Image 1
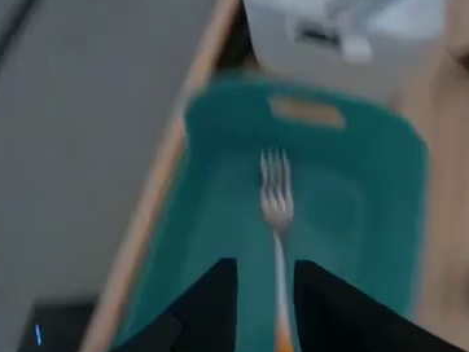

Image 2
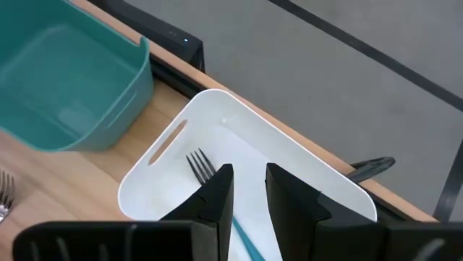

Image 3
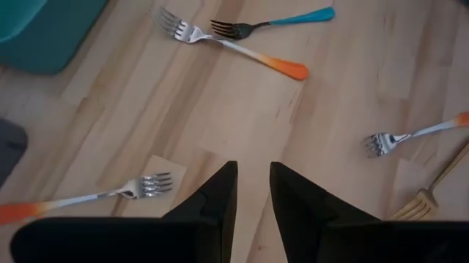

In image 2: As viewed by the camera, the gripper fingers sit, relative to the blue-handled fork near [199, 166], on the right.
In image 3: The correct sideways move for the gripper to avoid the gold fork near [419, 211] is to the left.
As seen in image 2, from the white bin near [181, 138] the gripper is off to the right.
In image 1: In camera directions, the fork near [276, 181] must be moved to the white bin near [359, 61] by 5.9 cm to the right, 8.6 cm up and 0.1 cm back.
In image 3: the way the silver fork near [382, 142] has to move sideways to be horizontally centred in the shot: left.
